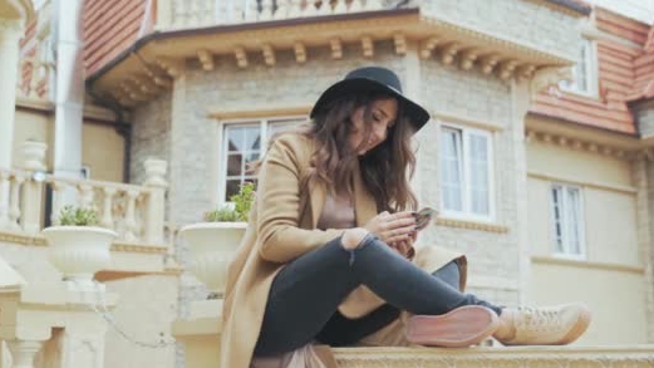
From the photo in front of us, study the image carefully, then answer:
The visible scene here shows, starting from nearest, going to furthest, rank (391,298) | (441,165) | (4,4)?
(391,298), (4,4), (441,165)

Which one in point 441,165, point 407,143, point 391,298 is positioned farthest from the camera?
point 441,165

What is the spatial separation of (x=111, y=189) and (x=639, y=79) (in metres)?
13.1

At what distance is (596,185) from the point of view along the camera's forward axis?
17.1 meters

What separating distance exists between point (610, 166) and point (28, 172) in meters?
12.2

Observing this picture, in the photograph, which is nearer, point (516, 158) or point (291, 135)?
point (291, 135)

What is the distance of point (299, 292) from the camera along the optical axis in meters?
2.83

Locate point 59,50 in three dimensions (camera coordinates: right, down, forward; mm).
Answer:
(-4915, -2445, 15208)

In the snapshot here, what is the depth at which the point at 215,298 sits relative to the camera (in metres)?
4.17

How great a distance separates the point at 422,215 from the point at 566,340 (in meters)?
0.70

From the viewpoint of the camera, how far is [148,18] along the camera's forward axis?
14.0m

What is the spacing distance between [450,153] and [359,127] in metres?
10.2

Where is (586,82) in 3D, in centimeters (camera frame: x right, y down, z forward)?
(578, -226, 1826)

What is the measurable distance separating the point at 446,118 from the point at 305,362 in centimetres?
1034

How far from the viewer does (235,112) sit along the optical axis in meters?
13.0

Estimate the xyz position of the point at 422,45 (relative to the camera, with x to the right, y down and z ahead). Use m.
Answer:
(1.45, -2.10, 12.50)

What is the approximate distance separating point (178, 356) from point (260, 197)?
10136mm

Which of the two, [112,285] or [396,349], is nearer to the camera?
[396,349]

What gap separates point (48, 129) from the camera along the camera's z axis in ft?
47.9

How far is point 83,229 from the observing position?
6.28 meters

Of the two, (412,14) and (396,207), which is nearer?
(396,207)

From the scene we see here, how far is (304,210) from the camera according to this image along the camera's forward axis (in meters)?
3.12

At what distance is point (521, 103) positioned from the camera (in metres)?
13.7
